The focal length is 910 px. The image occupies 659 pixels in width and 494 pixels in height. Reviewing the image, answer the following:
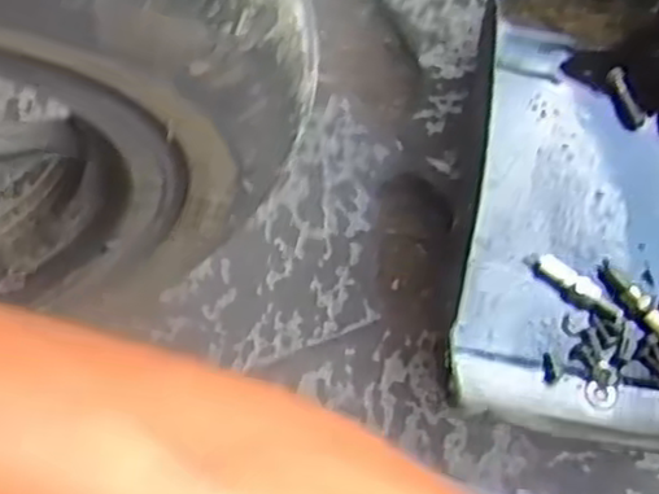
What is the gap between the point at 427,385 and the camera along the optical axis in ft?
1.839

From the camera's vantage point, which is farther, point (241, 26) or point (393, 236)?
point (393, 236)

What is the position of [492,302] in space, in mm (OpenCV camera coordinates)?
(101, 34, 561)

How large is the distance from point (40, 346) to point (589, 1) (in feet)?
1.646

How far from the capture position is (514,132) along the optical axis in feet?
1.943

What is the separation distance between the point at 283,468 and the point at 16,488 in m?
0.046

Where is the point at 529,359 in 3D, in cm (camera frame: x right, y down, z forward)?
(12.3, 7.0, 55.9)

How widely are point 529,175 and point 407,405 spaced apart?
0.547ft

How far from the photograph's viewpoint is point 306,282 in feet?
1.907

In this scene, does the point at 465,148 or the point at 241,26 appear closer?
the point at 241,26

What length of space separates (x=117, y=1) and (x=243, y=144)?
0.115 metres

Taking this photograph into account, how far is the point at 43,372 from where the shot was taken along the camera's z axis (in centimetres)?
16.2

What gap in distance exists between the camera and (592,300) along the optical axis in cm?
55.9

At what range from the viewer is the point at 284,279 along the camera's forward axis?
0.582 meters

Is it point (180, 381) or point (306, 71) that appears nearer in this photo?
point (180, 381)

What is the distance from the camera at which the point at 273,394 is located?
0.600 feet

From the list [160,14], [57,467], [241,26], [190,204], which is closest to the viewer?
[57,467]

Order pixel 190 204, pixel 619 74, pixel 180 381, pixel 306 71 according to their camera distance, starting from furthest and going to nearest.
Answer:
pixel 619 74 > pixel 190 204 > pixel 306 71 > pixel 180 381

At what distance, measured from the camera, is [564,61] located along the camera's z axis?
0.591m

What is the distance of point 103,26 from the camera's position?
22.0 centimetres

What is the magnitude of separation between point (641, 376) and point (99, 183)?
0.352 metres

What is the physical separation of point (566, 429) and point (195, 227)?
0.221 metres

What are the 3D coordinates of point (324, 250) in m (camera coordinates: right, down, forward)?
(-0.003, 0.003, 0.585)
